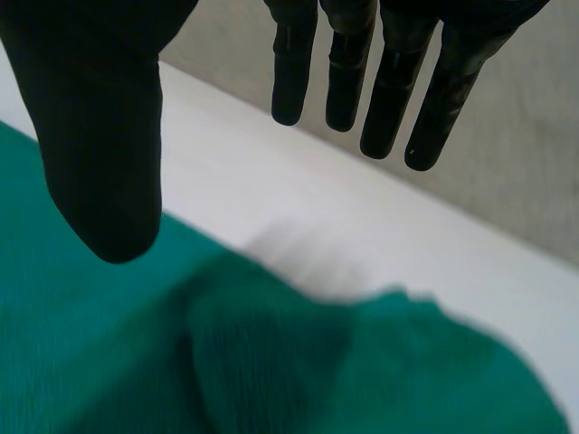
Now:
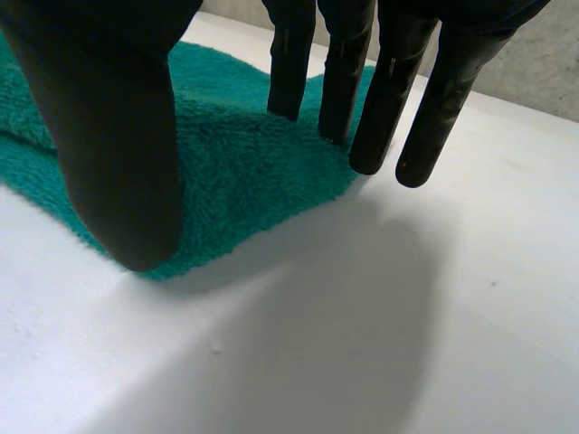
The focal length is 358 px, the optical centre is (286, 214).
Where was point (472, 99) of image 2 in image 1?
[343, 164]
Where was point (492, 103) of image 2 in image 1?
[360, 171]
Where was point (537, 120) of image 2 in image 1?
[395, 193]
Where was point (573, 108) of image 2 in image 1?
[425, 182]
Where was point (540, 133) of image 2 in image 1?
[395, 209]
